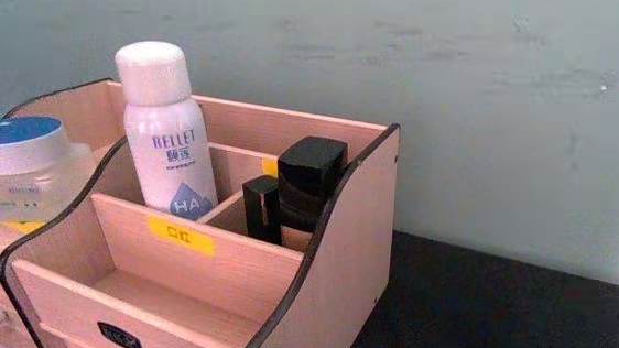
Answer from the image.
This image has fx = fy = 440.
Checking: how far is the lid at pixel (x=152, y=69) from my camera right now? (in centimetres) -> 22.4
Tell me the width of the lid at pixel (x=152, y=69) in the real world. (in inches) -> 1.3
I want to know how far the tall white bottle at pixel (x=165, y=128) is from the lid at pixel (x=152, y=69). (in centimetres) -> 3.1
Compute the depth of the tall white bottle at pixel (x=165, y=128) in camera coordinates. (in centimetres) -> 23.8
